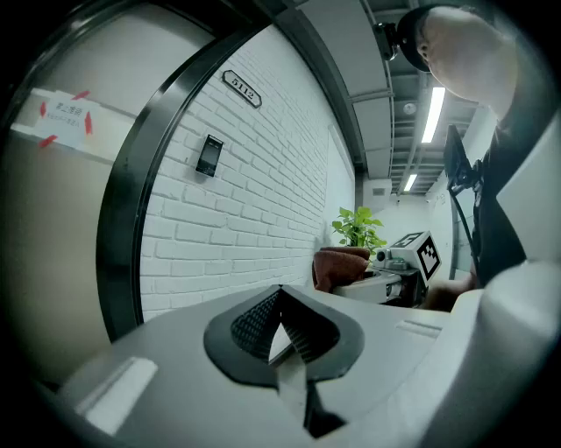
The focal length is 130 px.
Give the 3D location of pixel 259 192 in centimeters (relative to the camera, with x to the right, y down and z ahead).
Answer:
(-11.0, -15.8, 66.5)

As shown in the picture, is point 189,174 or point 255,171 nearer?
point 189,174

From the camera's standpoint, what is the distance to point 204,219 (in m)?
0.451

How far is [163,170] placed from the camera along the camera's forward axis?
32.0cm

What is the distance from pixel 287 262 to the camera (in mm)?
897

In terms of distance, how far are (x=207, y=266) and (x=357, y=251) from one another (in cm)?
51.1

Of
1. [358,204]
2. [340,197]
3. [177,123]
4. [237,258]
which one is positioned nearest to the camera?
[177,123]

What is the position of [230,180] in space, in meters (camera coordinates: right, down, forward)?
(-0.216, -0.179, 0.525)

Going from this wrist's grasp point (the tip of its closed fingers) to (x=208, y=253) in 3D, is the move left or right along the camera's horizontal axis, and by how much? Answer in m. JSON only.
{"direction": "left", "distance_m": 0.289}

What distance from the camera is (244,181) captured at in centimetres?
58.1

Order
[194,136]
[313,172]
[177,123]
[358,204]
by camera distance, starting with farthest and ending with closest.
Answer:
1. [358,204]
2. [313,172]
3. [194,136]
4. [177,123]

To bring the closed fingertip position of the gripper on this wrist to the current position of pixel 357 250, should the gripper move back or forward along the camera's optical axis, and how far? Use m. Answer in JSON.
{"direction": "forward", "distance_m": 0.042}

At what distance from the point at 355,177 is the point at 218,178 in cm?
397.6

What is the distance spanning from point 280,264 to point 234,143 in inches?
28.77

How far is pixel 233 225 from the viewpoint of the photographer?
0.554 metres

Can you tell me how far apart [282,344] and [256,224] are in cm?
110.8

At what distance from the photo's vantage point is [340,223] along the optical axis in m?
1.394

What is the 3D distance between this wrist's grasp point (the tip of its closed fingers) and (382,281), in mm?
126

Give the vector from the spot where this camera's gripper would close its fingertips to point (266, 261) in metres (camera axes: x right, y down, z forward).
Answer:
(-0.094, 0.165, 0.620)

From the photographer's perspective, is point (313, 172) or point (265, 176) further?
point (313, 172)

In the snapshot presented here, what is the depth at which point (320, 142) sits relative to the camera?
1314 mm

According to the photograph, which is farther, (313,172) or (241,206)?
(313,172)

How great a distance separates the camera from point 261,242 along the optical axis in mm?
694

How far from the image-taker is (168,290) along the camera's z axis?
0.341m

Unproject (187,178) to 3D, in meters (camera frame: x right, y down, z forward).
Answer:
(-0.323, -0.154, 0.386)

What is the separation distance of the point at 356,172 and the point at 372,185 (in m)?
0.634

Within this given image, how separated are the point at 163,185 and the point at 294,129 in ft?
3.076
